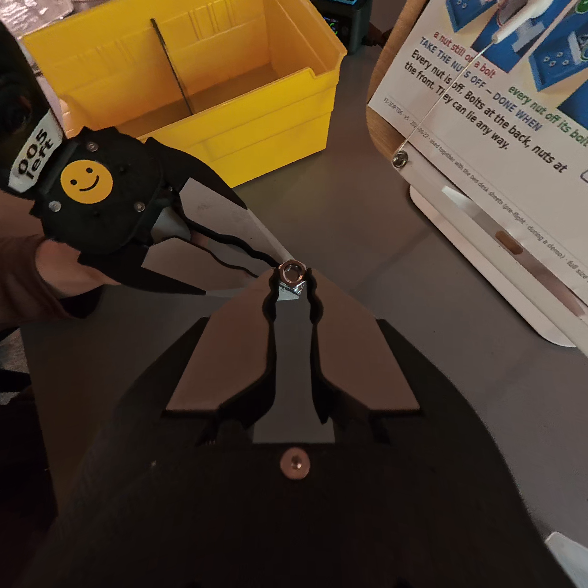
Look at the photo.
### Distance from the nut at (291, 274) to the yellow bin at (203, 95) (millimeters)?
369 mm

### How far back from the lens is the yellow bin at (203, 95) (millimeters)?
358 mm

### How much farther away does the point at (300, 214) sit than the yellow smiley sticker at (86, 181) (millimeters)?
148 mm

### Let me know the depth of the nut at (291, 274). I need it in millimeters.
150 mm

